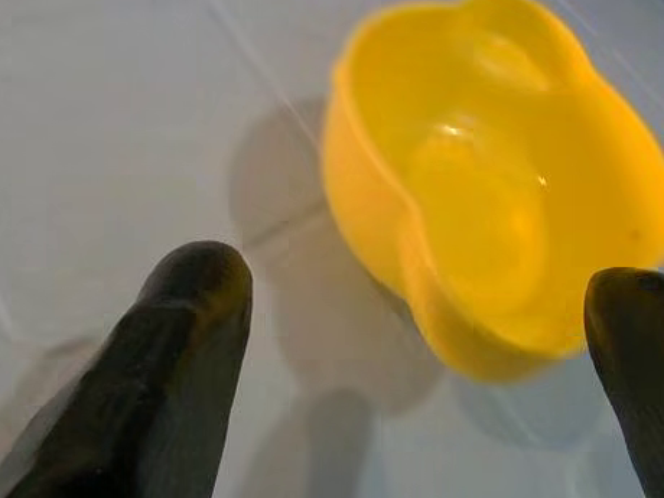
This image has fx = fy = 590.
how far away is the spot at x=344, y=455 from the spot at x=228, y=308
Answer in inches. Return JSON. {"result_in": 3.7}
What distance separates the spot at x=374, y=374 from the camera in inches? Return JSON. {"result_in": 7.1}
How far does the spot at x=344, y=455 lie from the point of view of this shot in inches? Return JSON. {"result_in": 6.5}
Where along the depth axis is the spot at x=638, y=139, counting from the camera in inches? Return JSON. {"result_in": 7.0}
